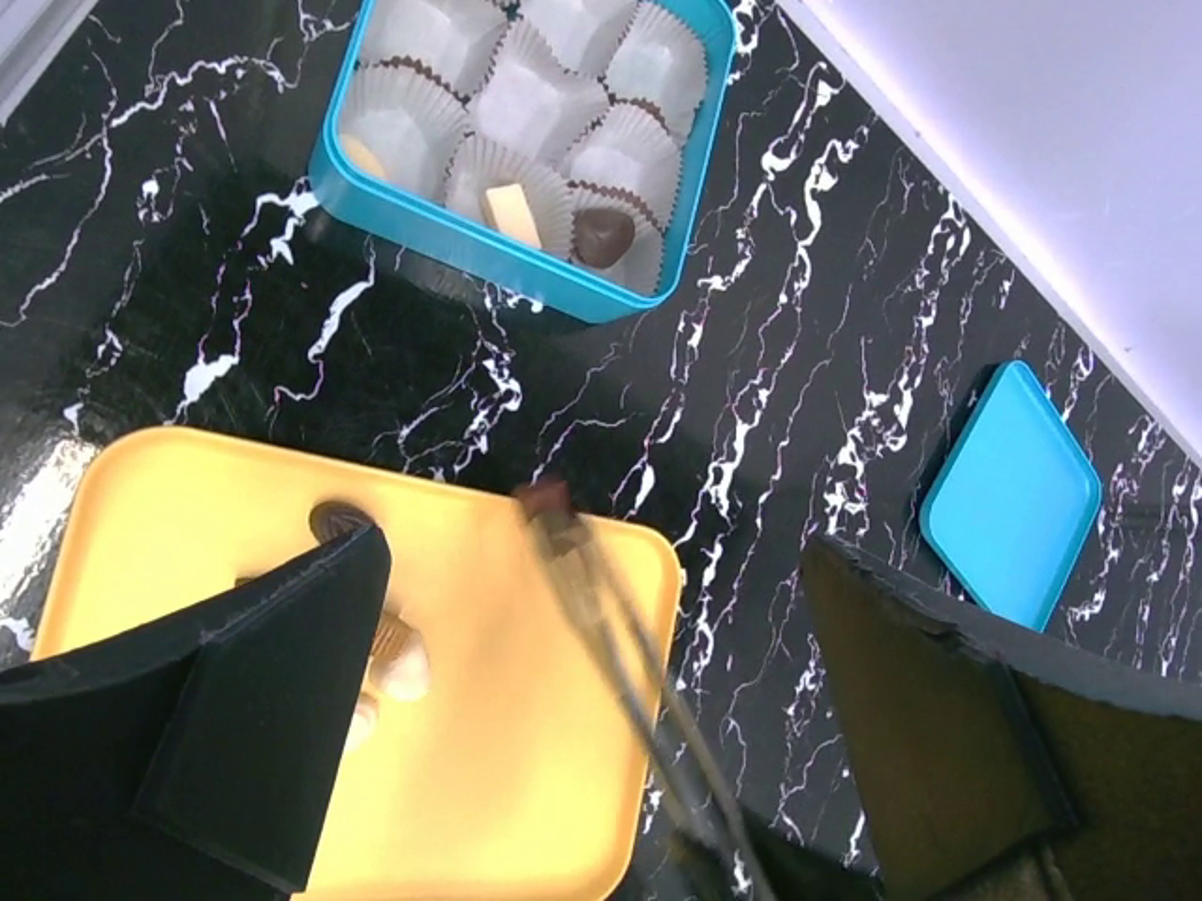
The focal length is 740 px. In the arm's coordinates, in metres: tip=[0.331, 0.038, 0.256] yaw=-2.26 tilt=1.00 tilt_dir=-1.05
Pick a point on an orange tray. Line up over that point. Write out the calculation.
Orange tray: pixel (494, 787)
Going straight down, the gripper lands at: (360, 510)
Offset right in the picture ~ 0.074 m
Offset up in the picture ~ -0.151 m
Picture right, in the arm's axes = (cos(yaw), sin(yaw)) = (cos(-2.26), sin(-2.26)) = (-0.636, -0.772)
Picture up, in the arm's axes = (-sin(yaw), cos(yaw)) = (0.772, -0.636)
Move = offset right * picture right + offset up * picture up = 0.074 * (-0.636, -0.772) + (-0.151) * (0.772, -0.636) = (-0.164, 0.039) m
Goal = tip + move = (0.331, 0.038) + (-0.164, 0.039) = (0.167, 0.077) m
Length of the move = sqrt((-0.164)**2 + 0.039**2) = 0.169 m
Lined up already (within 0.02 m)? 0.169 >= 0.02, so no
